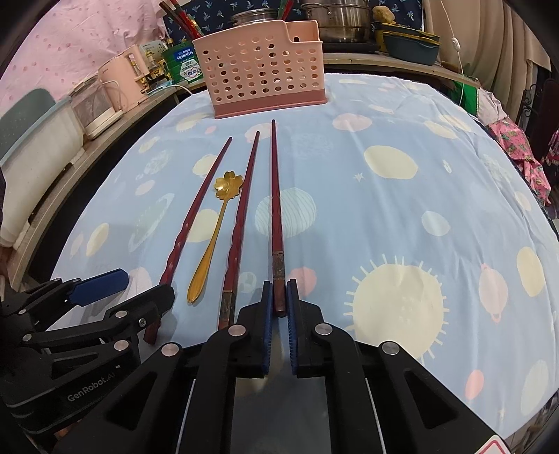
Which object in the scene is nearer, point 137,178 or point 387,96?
point 137,178

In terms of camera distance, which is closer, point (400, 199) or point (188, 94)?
point (400, 199)

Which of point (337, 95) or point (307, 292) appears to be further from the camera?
point (337, 95)

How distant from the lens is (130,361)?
60 millimetres

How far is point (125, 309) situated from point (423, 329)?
16.8cm

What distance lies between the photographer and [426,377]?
0.045 m

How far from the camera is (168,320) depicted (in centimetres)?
12.4

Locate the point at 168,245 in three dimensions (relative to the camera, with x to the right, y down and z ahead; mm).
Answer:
(-94, 9, 163)

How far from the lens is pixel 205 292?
133 mm

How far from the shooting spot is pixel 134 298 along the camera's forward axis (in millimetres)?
101

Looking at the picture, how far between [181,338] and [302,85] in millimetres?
342

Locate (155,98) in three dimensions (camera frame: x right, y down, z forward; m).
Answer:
(-0.381, -0.417, 0.482)

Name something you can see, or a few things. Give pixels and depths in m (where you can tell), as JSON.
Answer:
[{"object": "pink kettle", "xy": [122, 75]}, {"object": "basket", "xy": [262, 73], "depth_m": 0.253}]

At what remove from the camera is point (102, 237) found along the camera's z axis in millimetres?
190

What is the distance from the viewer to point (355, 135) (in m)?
0.209

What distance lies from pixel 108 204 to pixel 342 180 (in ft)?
0.975

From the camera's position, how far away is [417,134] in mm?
198

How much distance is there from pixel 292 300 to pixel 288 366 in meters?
0.039
